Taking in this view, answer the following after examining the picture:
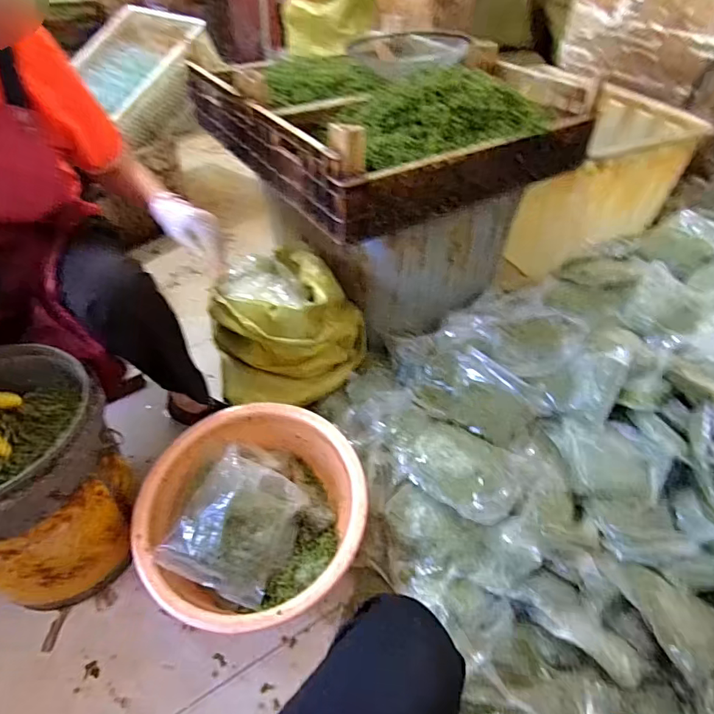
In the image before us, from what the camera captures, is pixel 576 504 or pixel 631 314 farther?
pixel 631 314

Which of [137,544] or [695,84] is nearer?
[137,544]

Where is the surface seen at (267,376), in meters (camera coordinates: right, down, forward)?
(-0.205, 0.044, 1.090)

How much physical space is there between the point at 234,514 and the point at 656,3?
197.0cm

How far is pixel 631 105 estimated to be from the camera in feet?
5.188

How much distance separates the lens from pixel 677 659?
2.246 ft

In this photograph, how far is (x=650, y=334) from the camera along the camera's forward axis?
101.8 centimetres

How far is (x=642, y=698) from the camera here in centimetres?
69.7

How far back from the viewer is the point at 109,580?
86.7 centimetres

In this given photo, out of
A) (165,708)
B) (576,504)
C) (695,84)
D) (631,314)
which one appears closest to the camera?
(165,708)

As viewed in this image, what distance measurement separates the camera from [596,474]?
34.54 inches

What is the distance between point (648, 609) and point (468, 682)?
30.0cm

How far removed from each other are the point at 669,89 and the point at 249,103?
1.474 m

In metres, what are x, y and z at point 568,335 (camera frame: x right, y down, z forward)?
(0.468, -0.048, 1.050)

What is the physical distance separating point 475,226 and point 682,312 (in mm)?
482

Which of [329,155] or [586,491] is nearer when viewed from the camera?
[329,155]

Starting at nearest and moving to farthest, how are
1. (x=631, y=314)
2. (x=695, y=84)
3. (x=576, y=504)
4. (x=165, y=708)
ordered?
(x=165, y=708)
(x=576, y=504)
(x=631, y=314)
(x=695, y=84)

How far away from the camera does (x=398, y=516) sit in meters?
0.864

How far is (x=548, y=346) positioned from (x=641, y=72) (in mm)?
1258

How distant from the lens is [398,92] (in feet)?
3.055

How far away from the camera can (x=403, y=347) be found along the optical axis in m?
1.162

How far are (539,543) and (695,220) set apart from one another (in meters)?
0.951

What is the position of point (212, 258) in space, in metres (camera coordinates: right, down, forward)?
(-0.255, -0.175, 0.838)
